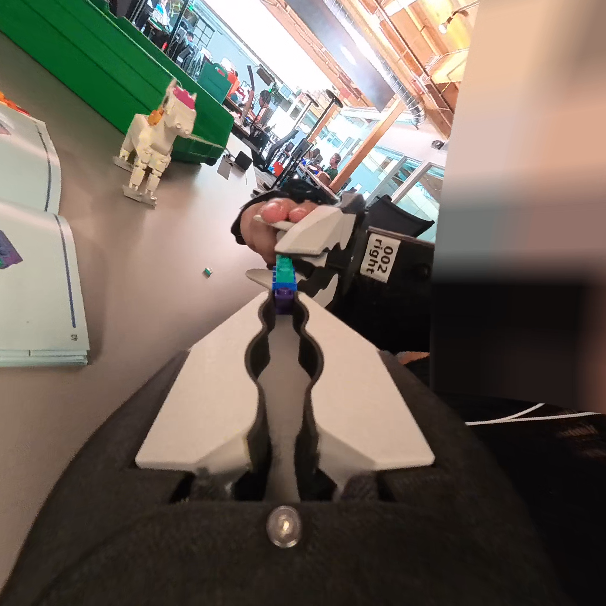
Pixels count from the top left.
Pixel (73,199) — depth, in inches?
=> 9 inches
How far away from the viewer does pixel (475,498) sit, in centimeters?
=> 6 centimeters
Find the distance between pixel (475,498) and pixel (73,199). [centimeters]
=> 31 centimeters
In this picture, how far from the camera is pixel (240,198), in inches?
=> 24 inches
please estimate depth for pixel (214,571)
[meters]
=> 0.04 meters
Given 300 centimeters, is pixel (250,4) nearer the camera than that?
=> no
